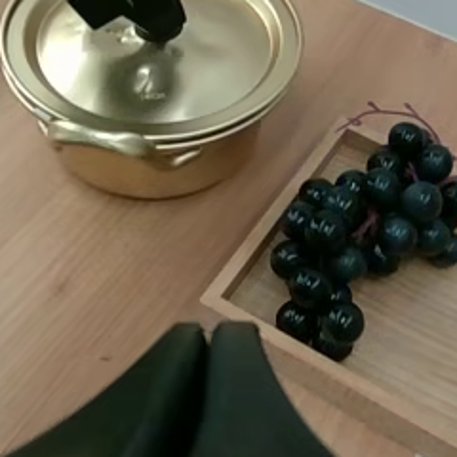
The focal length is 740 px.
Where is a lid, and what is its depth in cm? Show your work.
Pixel: (103, 80)
Edge pixels: (16, 87), (293, 8)
Span in the image = √((293 - 16)² + (87 - 8)²) = 288 px
True span ≈ 16.7 cm
Distance from the camera = focal length × true span / span in the image = 740 × 16.7 / 288 = 42.9 cm
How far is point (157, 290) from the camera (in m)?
0.40
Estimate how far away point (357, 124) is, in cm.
44.1
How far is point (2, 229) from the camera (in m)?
0.41
